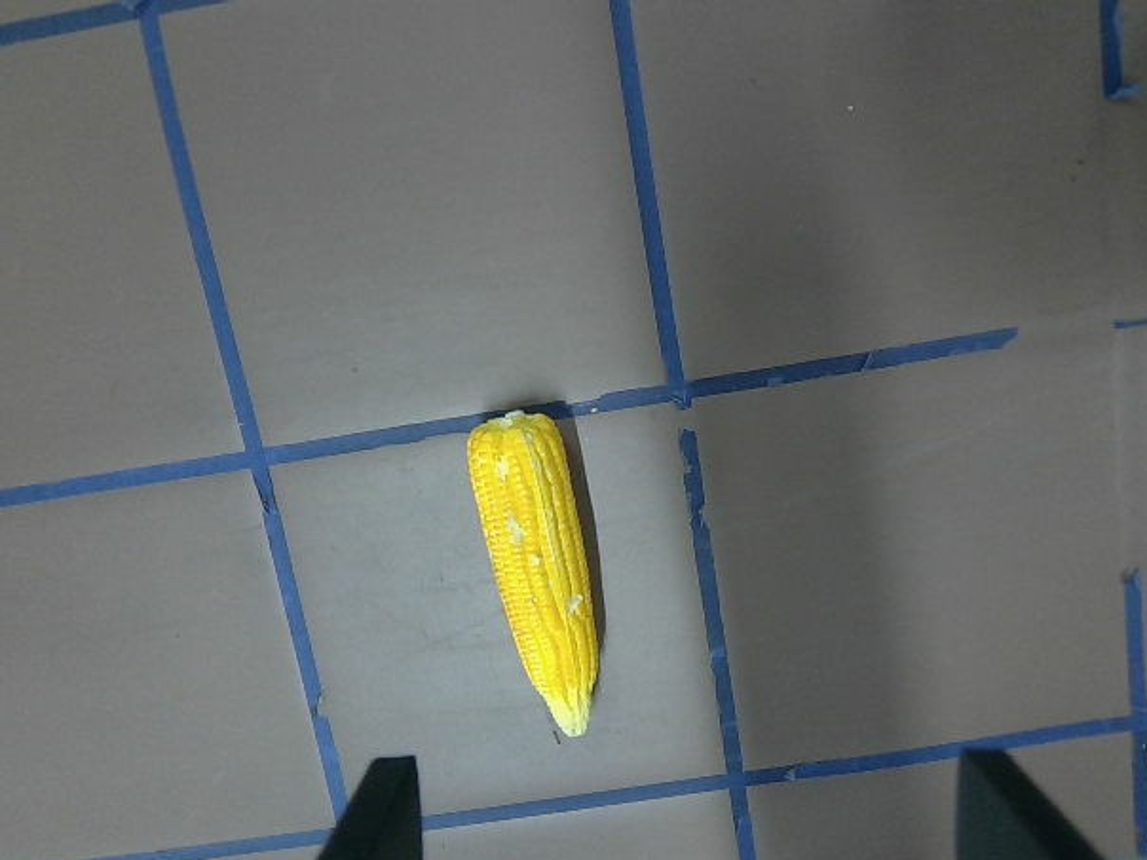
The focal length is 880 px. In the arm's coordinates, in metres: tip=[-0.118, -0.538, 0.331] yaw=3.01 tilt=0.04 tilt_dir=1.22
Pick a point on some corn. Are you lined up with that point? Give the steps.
Corn: at (517, 454)
Going straight down, the gripper lands at: (644, 470)
Gap right in the picture ≈ -0.066 m
Gap up in the picture ≈ 0.018 m
Picture right, in the arm's axes = (cos(yaw), sin(yaw)) = (cos(3.01), sin(3.01)) = (-0.991, 0.131)
Picture up, in the arm's axes = (-sin(yaw), cos(yaw)) = (-0.131, -0.991)
Move = gap right × picture right + gap up × picture up = -0.066 × (-0.991, 0.131) + 0.018 × (-0.131, -0.991) = (0.063, -0.026) m
New position = tip + move = (-0.118, -0.538) + (0.063, -0.026) = (-0.055, -0.564) m
Length of the move = √(0.063² + (-0.026)²) = 0.068 m
Lined up (within 0.02 m)? 0.068 ≥ 0.02, so no
